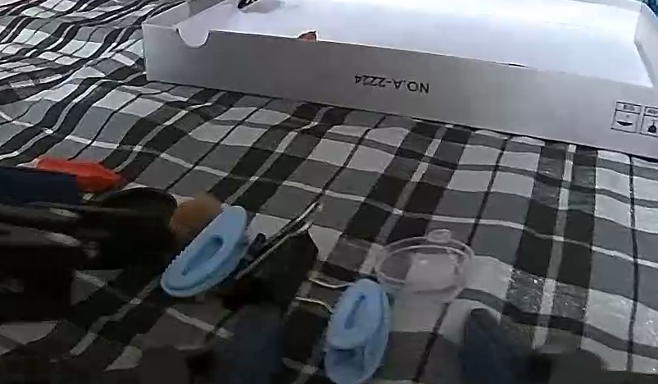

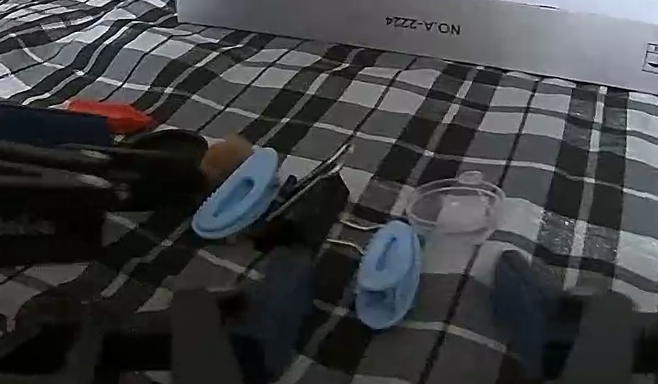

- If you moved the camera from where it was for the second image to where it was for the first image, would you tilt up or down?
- Up
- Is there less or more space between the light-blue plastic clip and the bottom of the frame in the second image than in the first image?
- More
